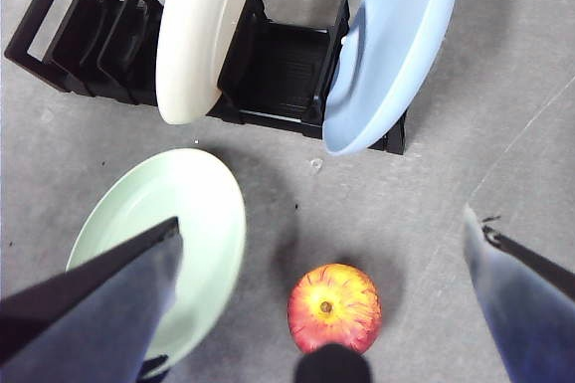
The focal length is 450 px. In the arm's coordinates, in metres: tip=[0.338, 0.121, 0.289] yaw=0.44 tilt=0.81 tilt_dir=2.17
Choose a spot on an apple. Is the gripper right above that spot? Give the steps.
Apple: at (334, 308)
Where the gripper would land: (371, 299)
Offset right in the picture ≈ -0.026 m
Offset up in the picture ≈ -0.006 m
Picture right, in the arm's axes = (cos(yaw), sin(yaw)) = (cos(0.44), sin(0.44)) = (0.905, 0.426)
Picture up, in the arm's axes = (-sin(yaw), cos(yaw)) = (-0.426, 0.905)
Move = offset right × picture right + offset up × picture up = -0.026 × (0.905, 0.426) + (-0.006) × (-0.426, 0.905) = (-0.021, -0.017) m
Goal = tip + move = (0.338, 0.121) + (-0.021, -0.017) = (0.317, 0.104) m
Distance to move = √((-0.021)² + (-0.017)²) = 0.027 m
Lined up (within 0.02 m)? 0.027 ≥ 0.02, so no
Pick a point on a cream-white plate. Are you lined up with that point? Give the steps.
Cream-white plate: at (204, 10)
Where the gripper would land: (371, 299)
Offset right in the picture ≈ -0.098 m
Offset up in the picture ≈ 0.173 m
Picture right, in the arm's axes = (cos(yaw), sin(yaw)) = (cos(0.44), sin(0.44)) = (0.905, 0.426)
Picture up, in the arm's axes = (-sin(yaw), cos(yaw)) = (-0.426, 0.905)
Move = offset right × picture right + offset up × picture up = -0.098 × (0.905, 0.426) + 0.173 × (-0.426, 0.905) = (-0.162, 0.115) m
Goal = tip + move = (0.338, 0.121) + (-0.162, 0.115) = (0.176, 0.236) m
Distance to move = √((-0.162)² + 0.115²) = 0.199 m
Lined up (within 0.02 m)? 0.199 ≥ 0.02, so no
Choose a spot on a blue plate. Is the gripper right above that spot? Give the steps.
Blue plate: at (393, 34)
Where the gripper would land: (371, 299)
Offset right in the picture ≈ 0.028 m
Offset up in the picture ≈ 0.209 m
Picture right, in the arm's axes = (cos(yaw), sin(yaw)) = (cos(0.44), sin(0.44)) = (0.905, 0.426)
Picture up, in the arm's axes = (-sin(yaw), cos(yaw)) = (-0.426, 0.905)
Move = offset right × picture right + offset up × picture up = 0.028 × (0.905, 0.426) + 0.209 × (-0.426, 0.905) = (-0.064, 0.201) m
Goal = tip + move = (0.338, 0.121) + (-0.064, 0.201) = (0.274, 0.322) m
Distance to move = √((-0.064)² + 0.201²) = 0.211 m
Lined up (within 0.02 m)? 0.211 ≥ 0.02, so no
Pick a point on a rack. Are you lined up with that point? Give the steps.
Rack: at (284, 79)
Where the gripper would land: (371, 299)
Offset right in the picture ≈ -0.084 m
Offset up in the picture ≈ 0.220 m
Picture right, in the arm's axes = (cos(yaw), sin(yaw)) = (cos(0.44), sin(0.44)) = (0.905, 0.426)
Picture up, in the arm's axes = (-sin(yaw), cos(yaw)) = (-0.426, 0.905)
Move = offset right × picture right + offset up × picture up = -0.084 × (0.905, 0.426) + 0.220 × (-0.426, 0.905) = (-0.170, 0.163) m
Goal = tip + move = (0.338, 0.121) + (-0.170, 0.163) = (0.168, 0.284) m
Distance to move = √((-0.170)² + 0.163²) = 0.236 m
Lined up (within 0.02 m)? 0.236 ≥ 0.02, so no
